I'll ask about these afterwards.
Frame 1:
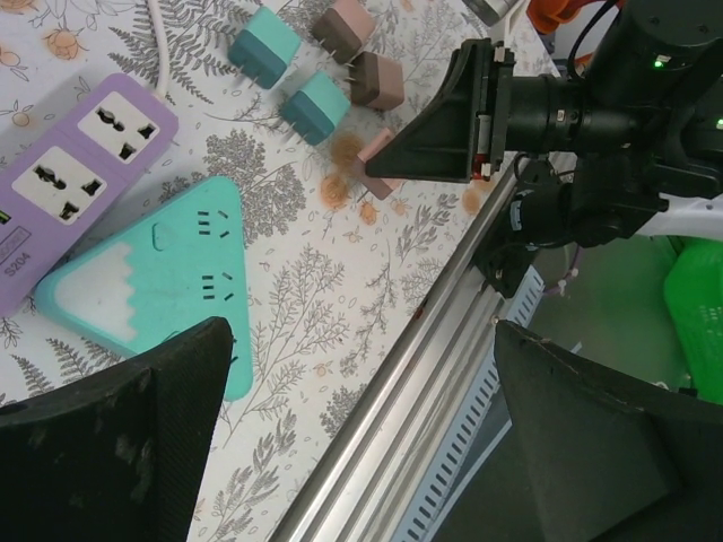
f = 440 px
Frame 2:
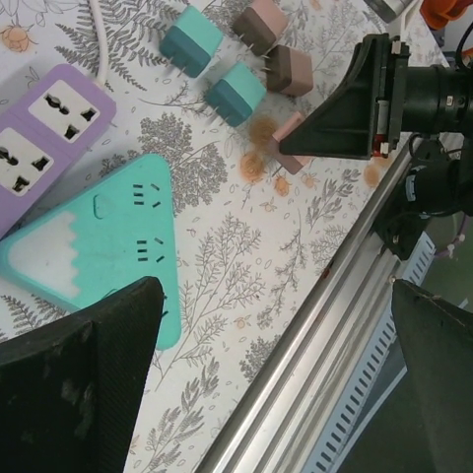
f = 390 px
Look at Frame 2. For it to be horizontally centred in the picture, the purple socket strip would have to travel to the right.
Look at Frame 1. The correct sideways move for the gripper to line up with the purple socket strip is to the left.
